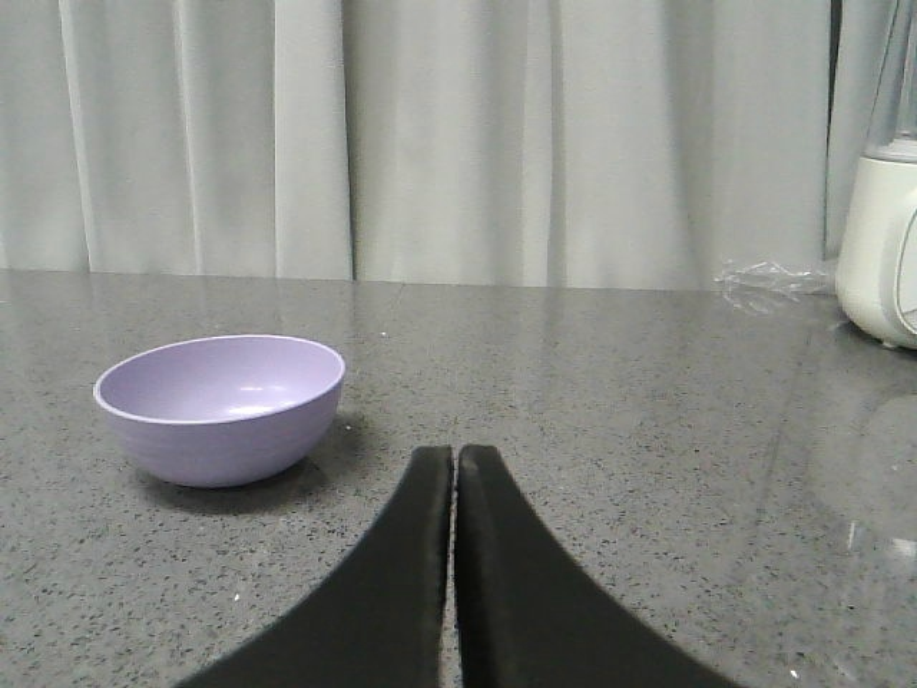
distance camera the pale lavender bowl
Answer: About 34.8cm.
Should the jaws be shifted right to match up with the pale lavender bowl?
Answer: No.
